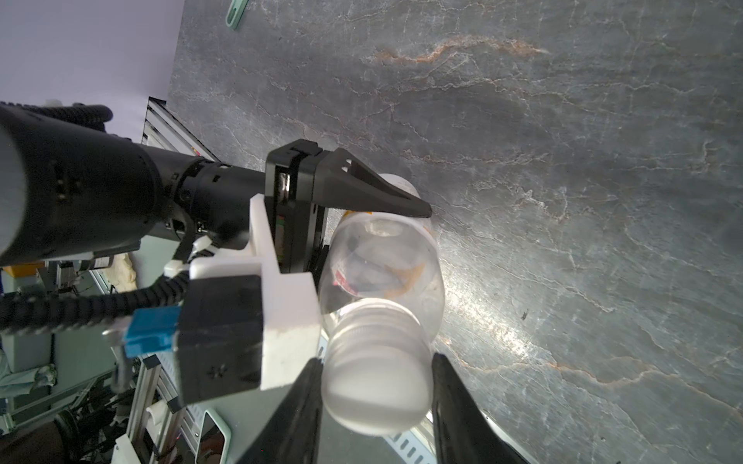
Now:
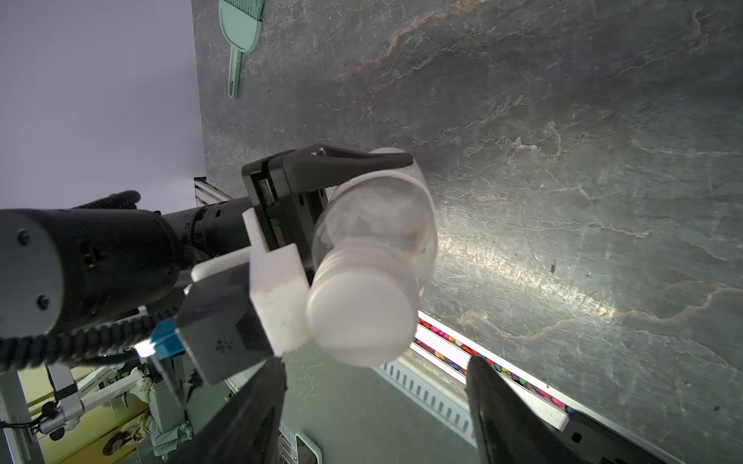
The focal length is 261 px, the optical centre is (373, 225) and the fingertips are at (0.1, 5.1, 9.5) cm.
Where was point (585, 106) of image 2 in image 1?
[597, 185]
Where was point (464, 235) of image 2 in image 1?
[451, 262]
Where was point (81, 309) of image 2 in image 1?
[37, 245]
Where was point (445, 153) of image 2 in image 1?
[457, 179]
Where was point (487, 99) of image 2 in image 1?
[512, 143]
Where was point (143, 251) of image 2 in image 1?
[122, 193]
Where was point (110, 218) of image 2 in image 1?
[91, 142]
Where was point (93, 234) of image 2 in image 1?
[69, 158]
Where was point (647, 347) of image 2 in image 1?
[581, 402]
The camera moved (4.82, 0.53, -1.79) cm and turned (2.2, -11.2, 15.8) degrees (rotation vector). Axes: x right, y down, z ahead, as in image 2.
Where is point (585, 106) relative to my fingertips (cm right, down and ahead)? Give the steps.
Same point in image 1: (597, 185)
Lens distortion: small
With the camera's turn undone = (597, 185) rotated by (-2.2, 11.2, -15.8) degrees = (677, 108)
Disparity in x = 677 − 585 = 92 px
Pixels from centre = 677 − 373 = 304 px
Depth = (focal length × move right − pixels from centre × move ahead) ÷ disparity = (261 × 4.82 − 304 × (-1.79)) ÷ 92 = (1258.02 − (-544.16)) ÷ 92 = 1802.18 ÷ 92 = 19.6 cm
Right of the camera ≈ 16.0 cm
Down from the camera ≈ -8.4 cm
From the fingertips = (right, down, depth) − fingertips = (16.0, -8.4, 19.6) − (0.1, 5.1, 9.5) = (15.9, -13.5, 10.1) cm
If I closed now, would that point be between the fingertips? no
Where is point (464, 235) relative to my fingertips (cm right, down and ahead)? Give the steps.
Same point in image 1: (451, 262)
Lens distortion: small
With the camera's turn undone = (451, 262) rotated by (-2.2, 11.2, -15.8) degrees = (520, 244)
Disparity in x = 520 − 464 = 56 px
Pixels from centre = 520 − 373 = 147 px
Depth = (focal length × move right − pixels from centre × move ahead) ÷ disparity = (261 × 4.82 − 147 × (-1.79)) ÷ 56 = (1258.02 − (-263.13)) ÷ 56 = 1521.15 ÷ 56 = 27.2 cm
Right of the camera = (x − centre x) × depth ÷ focal length = (464 − 373) × 27.2 ÷ 261 = 9.5 cm
Down from the camera = (y − centre y) × depth ÷ focal length = (235 − 225) × 27.2 ÷ 261 = 1.0 cm
From the fingertips = (right, down, depth) − fingertips = (9.5, 1.0, 27.2) − (0.1, 5.1, 9.5) = (9.4, -4.1, 17.7) cm
If I closed now, would that point be between the fingertips? no
